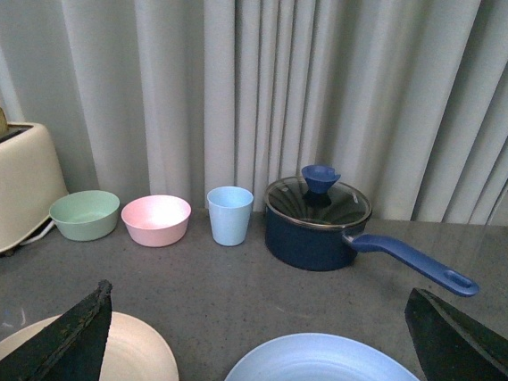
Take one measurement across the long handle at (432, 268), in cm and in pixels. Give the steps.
True size ≈ 16.0 cm
Edges: (357, 236), (479, 289)
Apparent size = √((479 - 357)² + (289 - 236)²) = 133 px
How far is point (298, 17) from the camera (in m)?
0.51
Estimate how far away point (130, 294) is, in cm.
49.2
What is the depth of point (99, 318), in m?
0.09
